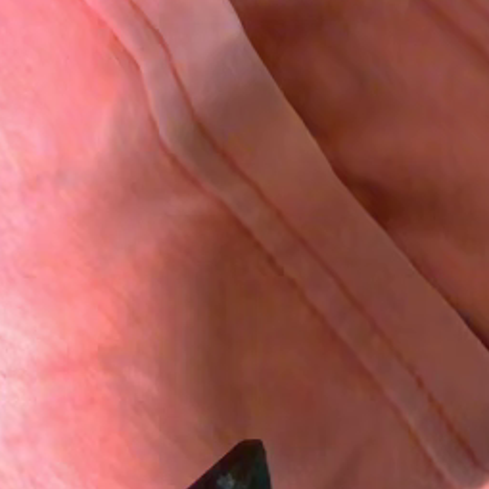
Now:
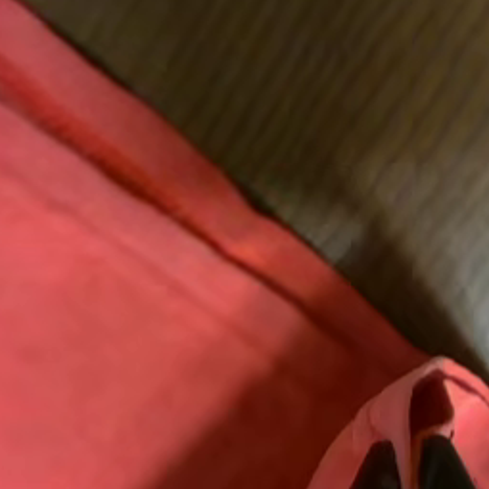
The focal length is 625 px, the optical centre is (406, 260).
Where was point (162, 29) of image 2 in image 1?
out of view
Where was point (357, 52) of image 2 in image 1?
out of view
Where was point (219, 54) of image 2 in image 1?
out of view
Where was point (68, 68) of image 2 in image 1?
out of view
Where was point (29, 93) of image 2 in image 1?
out of view
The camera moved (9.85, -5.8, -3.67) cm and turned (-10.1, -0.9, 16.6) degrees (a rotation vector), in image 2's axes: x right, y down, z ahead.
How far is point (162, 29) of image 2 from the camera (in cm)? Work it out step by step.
In image 1: out of view, so can't triangulate
Depth by eye ≈ 12.7 cm
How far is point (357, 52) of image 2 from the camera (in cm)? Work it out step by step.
In image 1: out of view, so can't triangulate
Depth by eye ≈ 12.6 cm
